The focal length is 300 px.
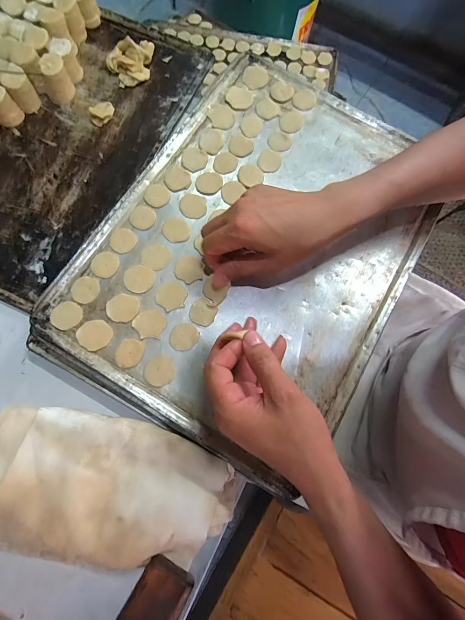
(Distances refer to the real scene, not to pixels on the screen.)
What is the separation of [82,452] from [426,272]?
1.412 meters

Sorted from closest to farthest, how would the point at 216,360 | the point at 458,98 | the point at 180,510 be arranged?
the point at 216,360 < the point at 180,510 < the point at 458,98

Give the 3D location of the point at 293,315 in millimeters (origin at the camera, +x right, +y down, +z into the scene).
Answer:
(70, 6, 346)

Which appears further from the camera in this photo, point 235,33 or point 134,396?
point 235,33

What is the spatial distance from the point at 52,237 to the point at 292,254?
1.001 ft

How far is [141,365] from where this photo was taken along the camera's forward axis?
1.051 feet

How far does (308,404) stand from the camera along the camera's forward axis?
0.236m

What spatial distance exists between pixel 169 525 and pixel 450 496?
0.241m

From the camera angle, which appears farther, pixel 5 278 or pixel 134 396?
pixel 5 278

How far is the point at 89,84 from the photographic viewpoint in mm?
444

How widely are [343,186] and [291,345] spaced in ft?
0.556

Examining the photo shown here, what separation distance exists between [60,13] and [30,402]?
0.513m

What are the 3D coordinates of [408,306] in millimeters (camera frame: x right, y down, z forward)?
(288, -6, 499)

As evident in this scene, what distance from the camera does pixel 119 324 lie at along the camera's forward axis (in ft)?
1.085

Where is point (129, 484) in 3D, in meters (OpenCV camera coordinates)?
(-0.102, 0.172, 0.301)

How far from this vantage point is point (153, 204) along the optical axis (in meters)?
0.366

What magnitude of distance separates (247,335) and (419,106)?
1895 millimetres

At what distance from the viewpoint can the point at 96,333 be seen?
32.7 centimetres

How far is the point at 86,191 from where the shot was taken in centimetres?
40.6

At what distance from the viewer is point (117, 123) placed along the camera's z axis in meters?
0.431

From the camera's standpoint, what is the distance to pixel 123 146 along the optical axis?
1.395 ft

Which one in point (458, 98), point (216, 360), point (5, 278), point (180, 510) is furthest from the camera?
point (458, 98)
